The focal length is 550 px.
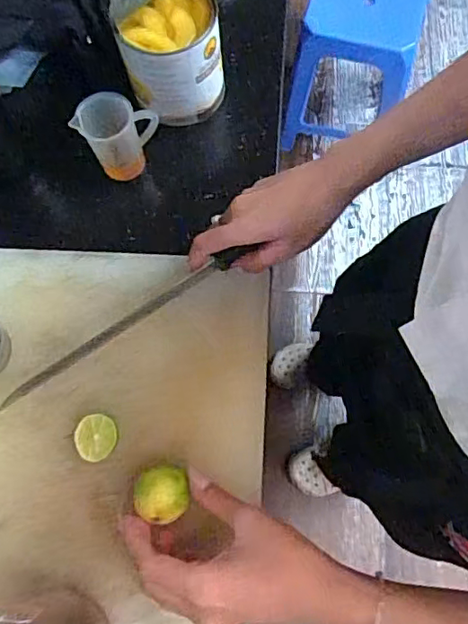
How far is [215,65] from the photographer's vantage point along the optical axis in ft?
1.709

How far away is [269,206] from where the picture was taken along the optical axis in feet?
1.426

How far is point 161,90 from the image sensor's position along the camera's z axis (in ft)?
1.717

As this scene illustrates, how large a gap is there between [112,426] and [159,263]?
0.488ft

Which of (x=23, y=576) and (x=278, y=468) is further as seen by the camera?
(x=278, y=468)

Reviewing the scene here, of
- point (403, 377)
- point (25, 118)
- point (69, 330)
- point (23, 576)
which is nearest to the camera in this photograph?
point (23, 576)

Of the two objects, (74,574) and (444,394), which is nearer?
(444,394)

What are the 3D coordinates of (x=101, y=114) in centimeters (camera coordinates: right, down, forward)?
(-12.2, -18.4, 49.5)

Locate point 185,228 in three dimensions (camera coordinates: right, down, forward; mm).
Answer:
(-48, -87, 555)

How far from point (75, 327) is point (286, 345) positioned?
0.878 m

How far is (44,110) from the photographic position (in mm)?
572

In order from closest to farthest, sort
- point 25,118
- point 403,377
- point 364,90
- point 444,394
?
point 444,394 → point 25,118 → point 403,377 → point 364,90

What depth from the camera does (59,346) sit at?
19.89 inches

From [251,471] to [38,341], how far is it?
0.715 ft

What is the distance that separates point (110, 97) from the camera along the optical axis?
495 millimetres

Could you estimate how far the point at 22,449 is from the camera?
48.8 centimetres

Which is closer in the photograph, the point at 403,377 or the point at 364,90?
the point at 403,377

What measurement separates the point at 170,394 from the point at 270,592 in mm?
181

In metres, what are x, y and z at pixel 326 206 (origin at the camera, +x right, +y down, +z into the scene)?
(0.074, -0.085, 0.429)

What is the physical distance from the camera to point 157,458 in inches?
19.28

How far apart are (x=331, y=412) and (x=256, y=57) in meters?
0.860

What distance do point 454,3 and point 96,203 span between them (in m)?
1.651

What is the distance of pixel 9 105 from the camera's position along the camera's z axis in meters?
0.570
